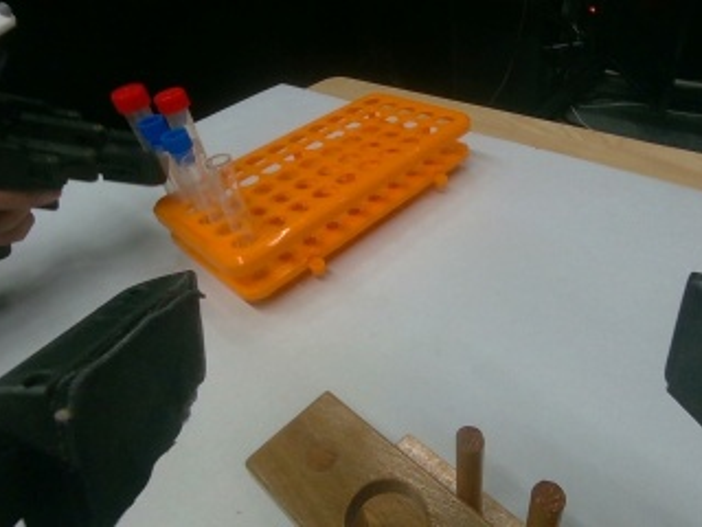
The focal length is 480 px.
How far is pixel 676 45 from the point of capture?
133.6 centimetres

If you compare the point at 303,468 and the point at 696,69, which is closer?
the point at 303,468

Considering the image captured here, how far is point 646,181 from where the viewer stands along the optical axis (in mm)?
365

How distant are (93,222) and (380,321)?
1.036ft

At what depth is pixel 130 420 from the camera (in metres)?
0.069

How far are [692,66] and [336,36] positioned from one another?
53.73 inches

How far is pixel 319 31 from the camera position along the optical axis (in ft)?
5.085

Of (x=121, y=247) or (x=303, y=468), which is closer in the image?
(x=303, y=468)

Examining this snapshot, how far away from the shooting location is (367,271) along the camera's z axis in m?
0.339

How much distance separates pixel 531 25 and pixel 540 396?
148.7 cm

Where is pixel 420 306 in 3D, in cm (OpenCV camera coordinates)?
(4.5, 2.7, 30.4)

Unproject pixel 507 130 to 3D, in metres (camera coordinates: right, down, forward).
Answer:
(0.171, -0.144, 0.507)

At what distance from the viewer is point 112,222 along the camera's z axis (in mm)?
455

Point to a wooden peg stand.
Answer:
[338, 462]

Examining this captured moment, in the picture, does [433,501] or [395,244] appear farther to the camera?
[395,244]

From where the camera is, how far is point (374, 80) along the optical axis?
1743 mm

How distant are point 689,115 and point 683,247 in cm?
178.9

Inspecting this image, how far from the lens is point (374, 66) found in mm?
1725
